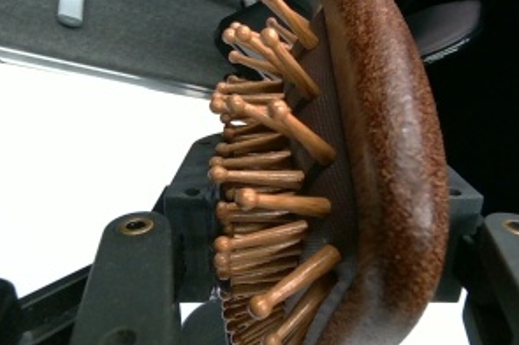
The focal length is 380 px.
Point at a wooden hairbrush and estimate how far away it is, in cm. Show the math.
Position in the image: (329, 169)
Edge pixels: (210, 173), (443, 159)
Size in pixels = sqrt((443 - 210)^2 + (173 - 159)^2) = 233 px
Actual size: about 4.6 cm
Depth = focal length * actual size / size in pixels = 380 * 4.6 / 233 = 7.5 cm
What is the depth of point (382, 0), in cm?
7.5
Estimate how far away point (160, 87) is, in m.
1.32
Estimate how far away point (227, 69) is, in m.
1.57
